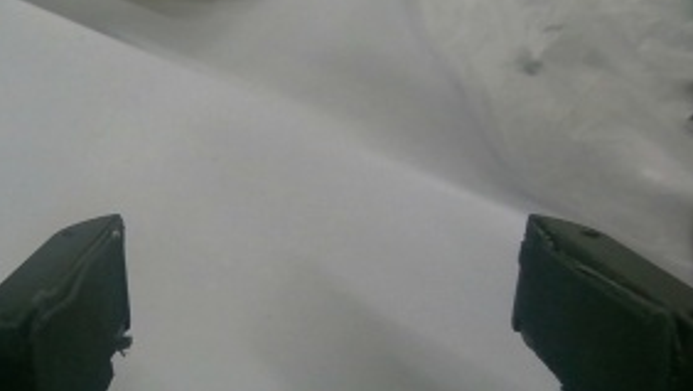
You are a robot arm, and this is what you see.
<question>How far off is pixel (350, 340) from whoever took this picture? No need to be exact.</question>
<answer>about 5 in</answer>
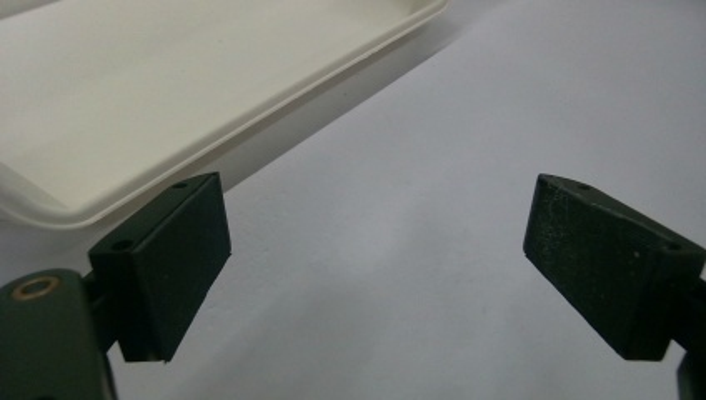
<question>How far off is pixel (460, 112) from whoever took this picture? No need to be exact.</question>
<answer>about 8 in</answer>
